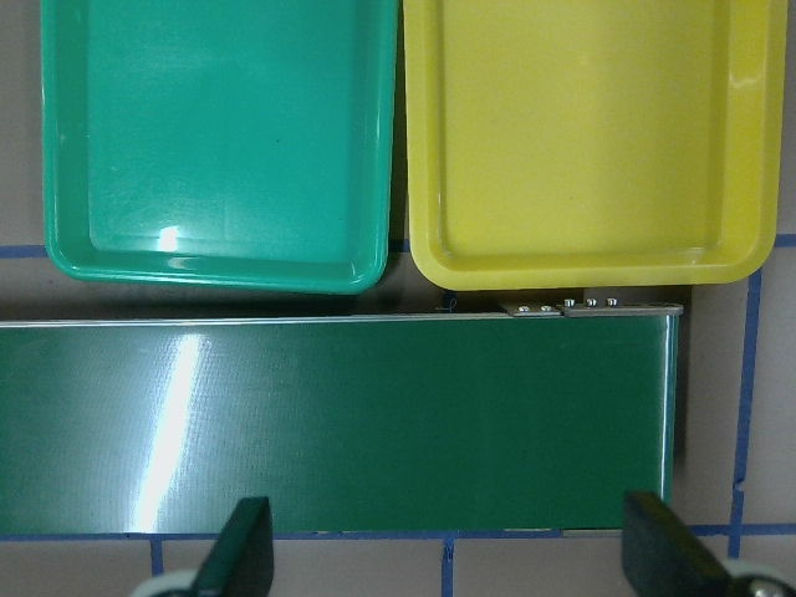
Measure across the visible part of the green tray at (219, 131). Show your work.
Actual size ~ 25.2 cm
Opposite edges: (44, 146), (391, 146)
Size in the image = 391 - 44 = 347 px
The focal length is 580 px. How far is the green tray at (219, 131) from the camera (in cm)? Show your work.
Depth = focal length * actual size / size in the image = 580 * 25.2 / 347 = 42.1 cm
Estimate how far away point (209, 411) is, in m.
0.394
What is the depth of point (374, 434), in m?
0.395
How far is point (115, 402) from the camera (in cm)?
39.4
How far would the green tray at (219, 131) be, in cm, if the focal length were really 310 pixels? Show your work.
Depth = focal length * actual size / size in the image = 310 * 25.2 / 347 = 22.5 cm
